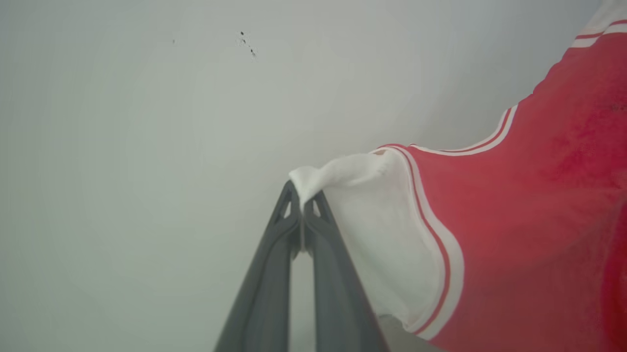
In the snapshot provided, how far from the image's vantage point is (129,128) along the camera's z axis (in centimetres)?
34.4

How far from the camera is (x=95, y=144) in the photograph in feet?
1.117

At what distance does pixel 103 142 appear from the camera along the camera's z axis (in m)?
0.344
